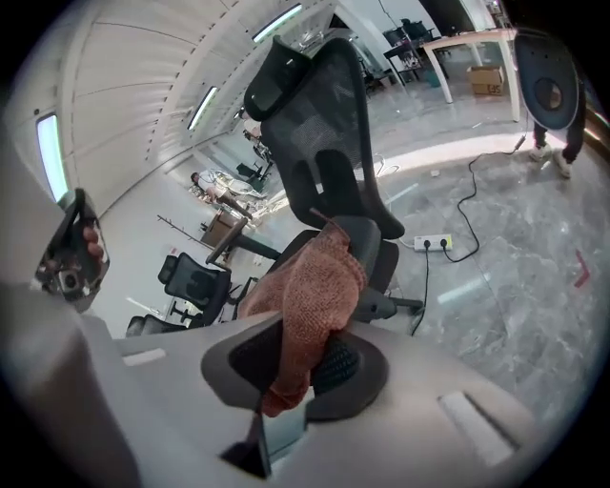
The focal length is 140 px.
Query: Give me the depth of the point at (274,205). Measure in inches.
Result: Close to 114.3 in.
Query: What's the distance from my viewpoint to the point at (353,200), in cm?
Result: The camera is 40.5 cm from the point at (353,200).
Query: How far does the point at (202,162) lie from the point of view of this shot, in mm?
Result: Its depth is about 3940 mm.
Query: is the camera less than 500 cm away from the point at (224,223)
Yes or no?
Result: Yes.
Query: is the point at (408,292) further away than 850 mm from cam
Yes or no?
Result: No.
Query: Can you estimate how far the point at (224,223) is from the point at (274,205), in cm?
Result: About 124.6 cm.
